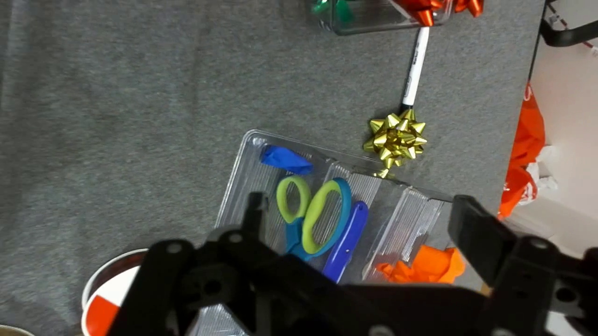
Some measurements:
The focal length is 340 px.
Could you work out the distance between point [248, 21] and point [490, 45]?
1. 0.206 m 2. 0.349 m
2
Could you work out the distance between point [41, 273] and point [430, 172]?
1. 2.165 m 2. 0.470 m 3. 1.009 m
2
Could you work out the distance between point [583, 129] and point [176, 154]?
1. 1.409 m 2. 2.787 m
1
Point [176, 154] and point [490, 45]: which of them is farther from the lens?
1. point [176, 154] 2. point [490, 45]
2
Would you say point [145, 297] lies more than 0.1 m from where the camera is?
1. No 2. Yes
1
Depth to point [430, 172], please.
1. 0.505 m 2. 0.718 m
1
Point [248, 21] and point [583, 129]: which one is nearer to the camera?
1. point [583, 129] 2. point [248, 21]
2
